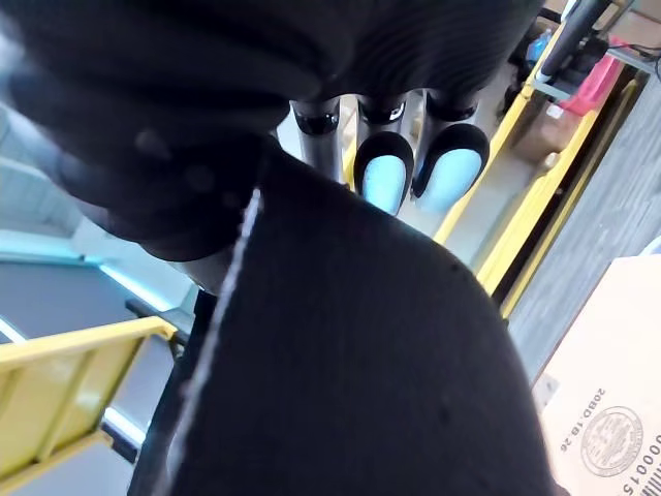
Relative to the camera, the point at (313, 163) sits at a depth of 5 in.
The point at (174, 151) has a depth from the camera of 2 in.
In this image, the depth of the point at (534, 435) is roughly 2 in.
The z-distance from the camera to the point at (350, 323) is 2 in.
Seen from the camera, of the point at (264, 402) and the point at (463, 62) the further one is the point at (463, 62).
